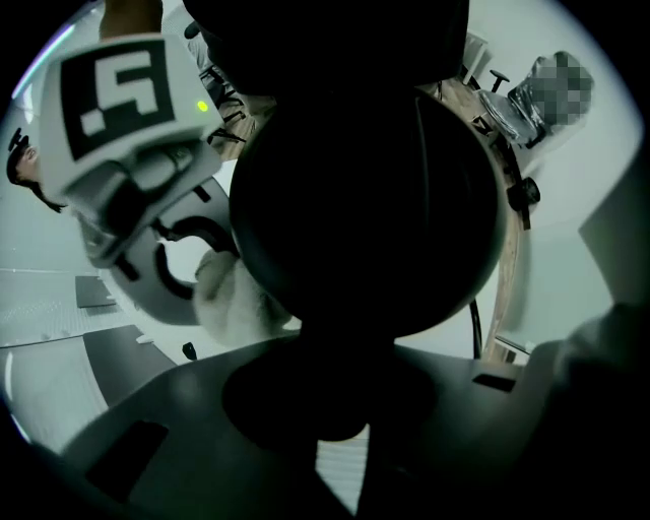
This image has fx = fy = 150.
The spot at pixel (212,160) or the spot at pixel (226,172), which one's closer?
Answer: The spot at pixel (212,160)
The spot at pixel (235,147) or the spot at pixel (204,170), which one's closer?
Answer: The spot at pixel (204,170)
What's the distance from my viewpoint to the cloth at pixel (229,295)?
Answer: 7.7 cm
Depth reading at the spot at pixel (235,268)?
Answer: 8.5 cm
What's the distance from my viewpoint to the spot at pixel (225,261)?
Answer: 8.7 cm
The spot at pixel (218,306) closer than 5.1 cm to the lens? Answer yes or no.
Answer: No
